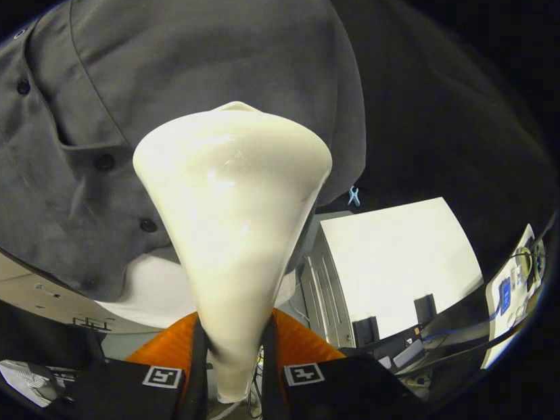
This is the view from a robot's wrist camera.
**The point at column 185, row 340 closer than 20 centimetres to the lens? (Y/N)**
Y

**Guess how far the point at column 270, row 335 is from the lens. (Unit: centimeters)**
about 9.5 centimetres

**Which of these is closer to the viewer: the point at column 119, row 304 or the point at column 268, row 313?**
the point at column 268, row 313

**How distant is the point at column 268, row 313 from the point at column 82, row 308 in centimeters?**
about 60.1 centimetres

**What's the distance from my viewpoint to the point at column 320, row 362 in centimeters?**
about 6.3 centimetres

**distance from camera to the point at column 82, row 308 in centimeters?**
about 33.3 centimetres

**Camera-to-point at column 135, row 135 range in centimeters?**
about 12.5 centimetres

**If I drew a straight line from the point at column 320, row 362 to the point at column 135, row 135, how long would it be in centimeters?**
about 19.1 centimetres

